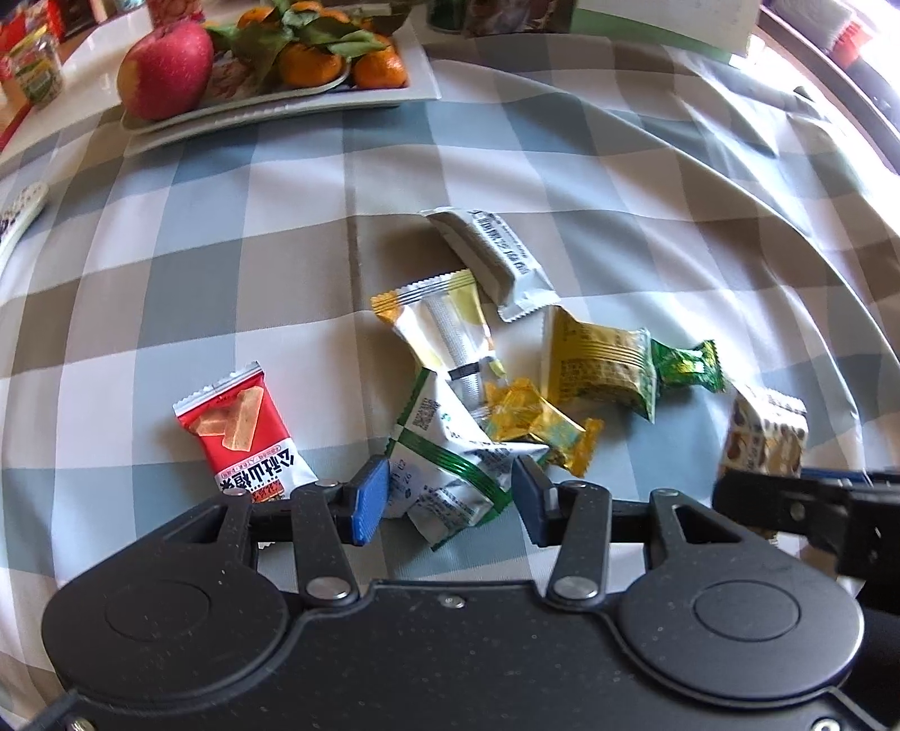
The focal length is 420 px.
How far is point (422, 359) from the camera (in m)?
0.18
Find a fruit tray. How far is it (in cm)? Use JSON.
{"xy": [148, 135], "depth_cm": 21.3}
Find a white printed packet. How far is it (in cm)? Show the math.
Pixel: (489, 247)
Endpoints: (455, 208), (535, 310)
Size in the image = sqrt((535 - 455)^2 + (310 - 208)^2) = 130 px
Actual size ≈ 6.8 cm
Depth = focal length * actual size / size in the image = 420 * 6.8 / 130 = 22.0 cm
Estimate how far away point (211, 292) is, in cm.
19.9
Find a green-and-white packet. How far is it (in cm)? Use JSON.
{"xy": [448, 473], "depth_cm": 14.3}
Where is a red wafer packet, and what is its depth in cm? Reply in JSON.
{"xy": [239, 427], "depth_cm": 16.6}
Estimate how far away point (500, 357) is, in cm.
20.5
